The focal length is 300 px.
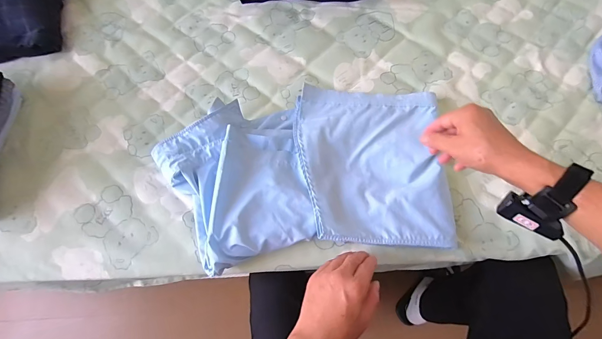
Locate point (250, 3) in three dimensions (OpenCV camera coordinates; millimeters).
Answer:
(-120, -397, 740)

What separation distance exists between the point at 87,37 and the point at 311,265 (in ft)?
2.383

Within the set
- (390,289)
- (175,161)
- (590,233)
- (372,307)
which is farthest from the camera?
(390,289)

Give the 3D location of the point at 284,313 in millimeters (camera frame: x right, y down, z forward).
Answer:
(-29, 261, 551)

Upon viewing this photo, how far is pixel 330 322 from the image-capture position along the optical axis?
1.239ft

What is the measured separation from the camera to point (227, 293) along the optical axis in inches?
64.68

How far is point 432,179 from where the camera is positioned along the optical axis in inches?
20.23

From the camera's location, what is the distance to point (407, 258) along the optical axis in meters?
0.536

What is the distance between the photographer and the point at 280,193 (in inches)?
20.02

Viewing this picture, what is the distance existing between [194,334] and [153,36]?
1.426 meters

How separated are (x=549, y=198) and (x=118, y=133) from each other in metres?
0.717

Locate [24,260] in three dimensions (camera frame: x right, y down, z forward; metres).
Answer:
(-0.477, 0.157, 0.540)

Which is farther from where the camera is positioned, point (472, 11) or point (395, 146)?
point (472, 11)

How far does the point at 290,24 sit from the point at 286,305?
0.607m

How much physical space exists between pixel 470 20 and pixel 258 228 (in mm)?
671

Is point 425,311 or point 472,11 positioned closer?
point 472,11

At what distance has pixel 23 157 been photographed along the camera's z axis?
61.7 cm

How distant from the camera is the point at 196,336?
155.5cm

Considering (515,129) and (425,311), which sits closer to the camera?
(515,129)

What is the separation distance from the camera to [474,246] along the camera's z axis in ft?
1.661

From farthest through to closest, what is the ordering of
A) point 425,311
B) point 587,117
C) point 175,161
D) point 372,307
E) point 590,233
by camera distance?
point 425,311, point 587,117, point 175,161, point 372,307, point 590,233

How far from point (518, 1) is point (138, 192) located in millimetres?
940

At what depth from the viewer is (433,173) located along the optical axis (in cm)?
51.9
